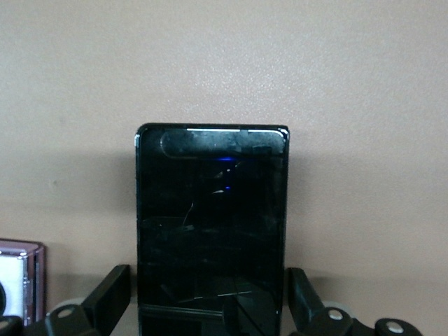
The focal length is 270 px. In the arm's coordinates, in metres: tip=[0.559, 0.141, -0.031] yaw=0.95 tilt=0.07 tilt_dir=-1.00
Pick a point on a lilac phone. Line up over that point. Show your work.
Lilac phone: at (20, 280)
Going straight down, the gripper lands at: (209, 273)
Error right in the image ≈ -0.087 m
Error up in the image ≈ 0.017 m (measured parallel to the ground, though from here the point appears below the landing spot)
Image right, in the arm's axes = (cos(yaw), sin(yaw)) = (cos(0.95), sin(0.95)) = (0.582, 0.813)
Image up, in the arm's axes = (-sin(yaw), cos(yaw)) = (-0.813, 0.582)
Move = error right × image right + error up × image up = -0.087 × (0.582, 0.813) + 0.017 × (-0.813, 0.582) = (-0.064, -0.061) m
Target = tip + move = (0.559, 0.141) + (-0.064, -0.061) = (0.495, 0.080) m
Distance to move = √((-0.064)² + (-0.061)²) = 0.088 m
Lined up already (within 0.02 m)? 0.088 ≥ 0.02, so no
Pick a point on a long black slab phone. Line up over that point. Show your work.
Long black slab phone: at (211, 227)
Going straight down, the gripper lands at: (209, 273)
Error right in the image ≈ 0.006 m
Error up in the image ≈ 0.042 m
Image right, in the arm's axes = (cos(yaw), sin(yaw)) = (cos(0.95), sin(0.95)) = (0.582, 0.813)
Image up, in the arm's axes = (-sin(yaw), cos(yaw)) = (-0.813, 0.582)
Move = error right × image right + error up × image up = 0.006 × (0.582, 0.813) + 0.042 × (-0.813, 0.582) = (-0.031, 0.029) m
Target = tip + move = (0.559, 0.141) + (-0.031, 0.029) = (0.528, 0.170) m
Distance to move = √((-0.031)² + 0.029²) = 0.042 m
Lined up already (within 0.02 m)? 0.042 ≥ 0.02, so no
